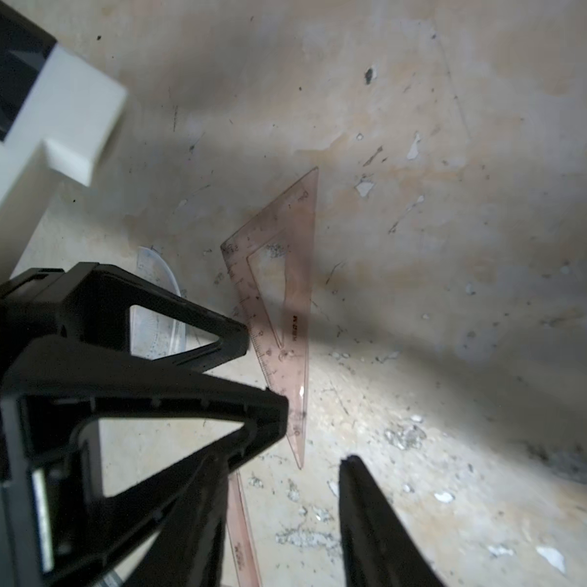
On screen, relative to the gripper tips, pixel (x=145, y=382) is higher.
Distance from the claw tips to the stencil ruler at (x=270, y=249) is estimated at 10.5 cm.
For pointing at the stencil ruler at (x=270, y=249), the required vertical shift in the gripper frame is up.
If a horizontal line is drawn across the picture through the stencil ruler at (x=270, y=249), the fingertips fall below it.
